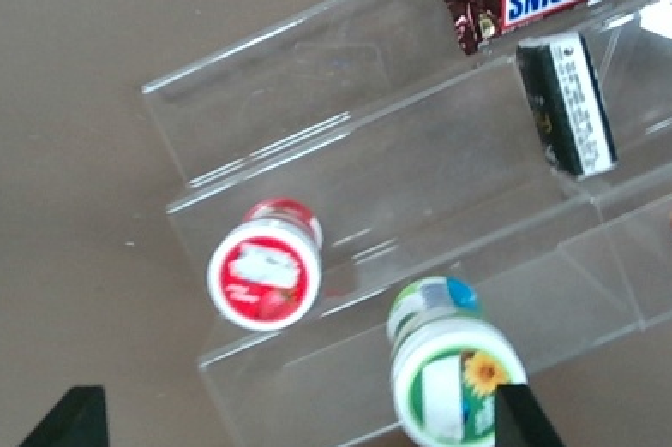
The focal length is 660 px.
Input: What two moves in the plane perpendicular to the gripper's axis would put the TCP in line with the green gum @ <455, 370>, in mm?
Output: Right 54 mm and down 46 mm
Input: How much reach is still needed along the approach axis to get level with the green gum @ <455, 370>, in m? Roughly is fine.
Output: 0.11 m
